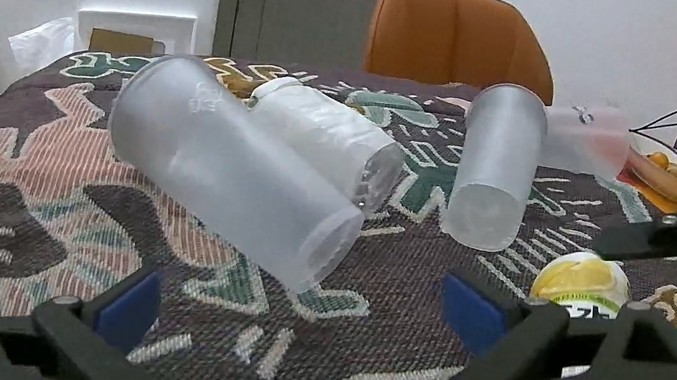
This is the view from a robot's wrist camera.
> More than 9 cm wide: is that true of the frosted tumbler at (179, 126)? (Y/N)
N
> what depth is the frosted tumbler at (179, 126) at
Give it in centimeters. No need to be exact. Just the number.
25
